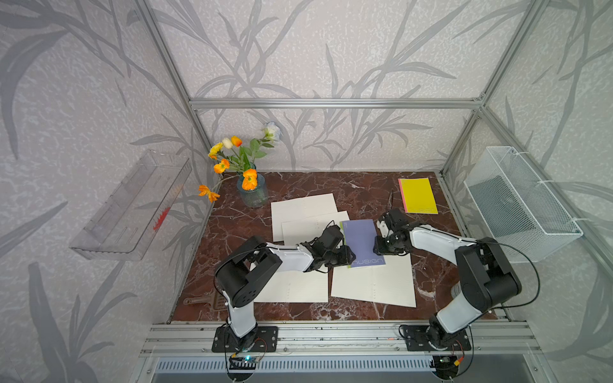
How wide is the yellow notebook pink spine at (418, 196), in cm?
16.3
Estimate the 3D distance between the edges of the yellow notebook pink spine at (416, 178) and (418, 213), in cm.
22.6
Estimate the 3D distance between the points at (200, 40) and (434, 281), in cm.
119.2
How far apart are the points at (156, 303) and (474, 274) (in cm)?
96.3
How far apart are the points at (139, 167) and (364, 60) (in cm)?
83.8
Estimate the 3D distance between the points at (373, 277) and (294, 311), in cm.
30.5
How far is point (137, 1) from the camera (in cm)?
69.1
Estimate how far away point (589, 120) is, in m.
0.60
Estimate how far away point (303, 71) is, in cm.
89.1
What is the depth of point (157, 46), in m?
0.78
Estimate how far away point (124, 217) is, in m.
0.68
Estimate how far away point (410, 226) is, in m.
0.70
